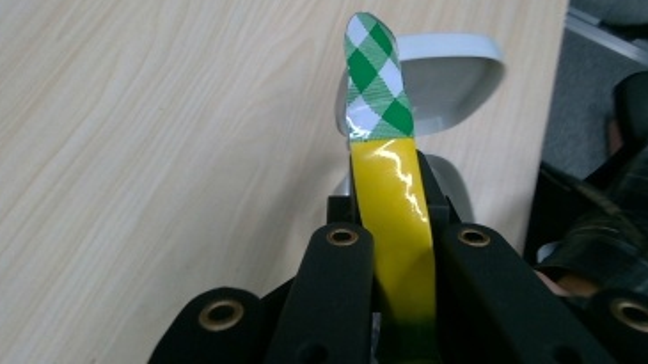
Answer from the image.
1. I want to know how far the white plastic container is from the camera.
18.5 centimetres
